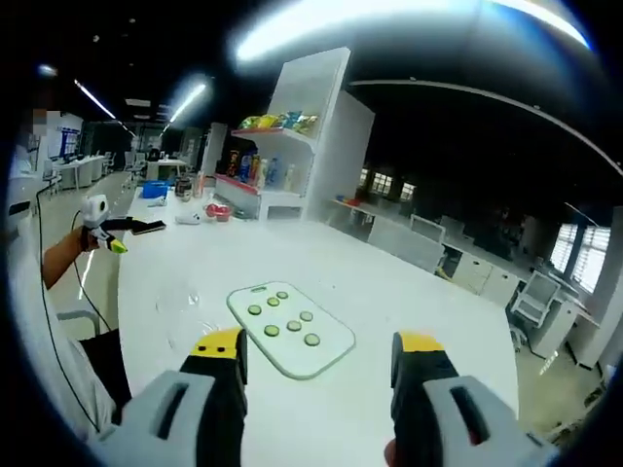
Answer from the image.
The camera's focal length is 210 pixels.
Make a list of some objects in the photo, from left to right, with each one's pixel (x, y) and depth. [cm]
plastic bottle: [245, 163], 121.4 cm
plastic bottle: [262, 174], 111.2 cm
white display shelf: [264, 138], 128.1 cm
green cucumber slice: [270, 330], 37.7 cm
plastic bottle: [272, 180], 140.5 cm
plastic bottle: [288, 184], 129.9 cm
green cucumber slice: [295, 326], 40.9 cm
white cutting board: [297, 315], 45.1 cm
green cucumber slice: [311, 340], 38.1 cm
white office chair: [396, 239], 115.3 cm
white office chair: [428, 229], 201.7 cm
white drawer cabinet: [471, 273], 178.3 cm

